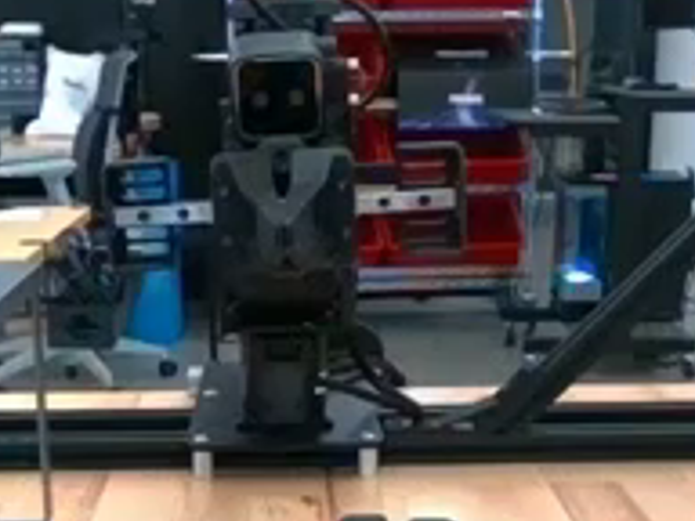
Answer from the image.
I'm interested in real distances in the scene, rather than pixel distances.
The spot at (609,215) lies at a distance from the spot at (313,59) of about 324.1 centimetres.
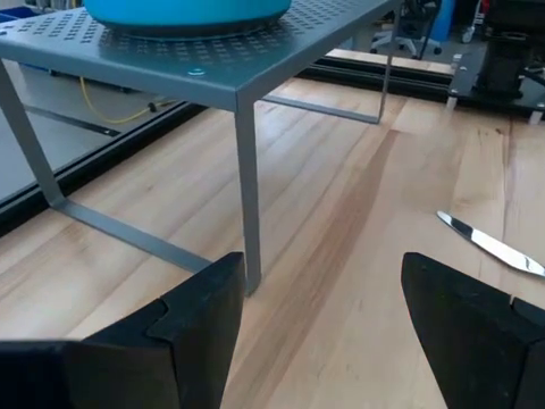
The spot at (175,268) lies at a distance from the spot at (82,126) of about 240.6 centimetres.
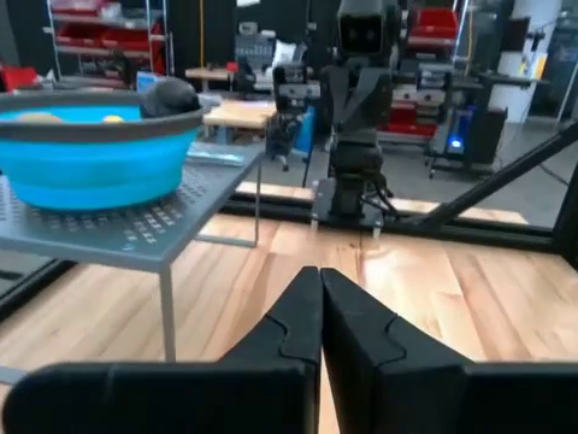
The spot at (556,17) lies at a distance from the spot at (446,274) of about 413.6 centimetres.
